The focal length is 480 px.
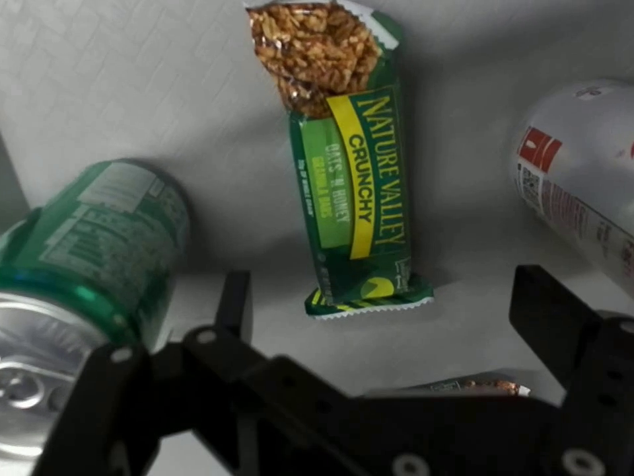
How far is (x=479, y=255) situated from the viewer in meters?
0.23

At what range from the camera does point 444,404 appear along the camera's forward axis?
0.09 metres

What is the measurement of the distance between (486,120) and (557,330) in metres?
0.10

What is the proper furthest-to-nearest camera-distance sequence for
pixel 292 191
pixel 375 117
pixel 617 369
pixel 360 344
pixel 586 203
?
pixel 360 344 → pixel 292 191 → pixel 375 117 → pixel 586 203 → pixel 617 369

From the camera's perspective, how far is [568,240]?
0.563 feet

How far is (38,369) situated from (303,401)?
72mm

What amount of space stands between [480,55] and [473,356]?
5.81 inches

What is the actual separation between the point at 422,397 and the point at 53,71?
0.18 metres

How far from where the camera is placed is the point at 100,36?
0.582 ft

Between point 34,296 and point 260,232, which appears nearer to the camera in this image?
point 34,296

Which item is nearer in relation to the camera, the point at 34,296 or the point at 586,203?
the point at 34,296

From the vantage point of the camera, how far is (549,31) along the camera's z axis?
0.613 feet

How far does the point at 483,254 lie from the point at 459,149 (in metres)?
0.05

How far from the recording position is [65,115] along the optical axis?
189 millimetres

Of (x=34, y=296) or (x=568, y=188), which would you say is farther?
(x=568, y=188)

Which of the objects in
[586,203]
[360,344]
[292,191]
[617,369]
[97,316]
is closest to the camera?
[617,369]

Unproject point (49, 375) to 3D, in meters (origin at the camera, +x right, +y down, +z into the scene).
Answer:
(-0.066, 0.034, 0.115)

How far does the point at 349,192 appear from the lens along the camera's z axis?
18.8 cm

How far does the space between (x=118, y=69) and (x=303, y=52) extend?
0.239 ft

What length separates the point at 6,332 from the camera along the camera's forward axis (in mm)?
110

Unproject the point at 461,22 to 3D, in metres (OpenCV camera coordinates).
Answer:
(0.054, -0.081, 0.184)

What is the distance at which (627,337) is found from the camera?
11.2cm

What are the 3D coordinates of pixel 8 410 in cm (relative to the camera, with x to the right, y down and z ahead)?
(-7.8, 4.4, 11.9)
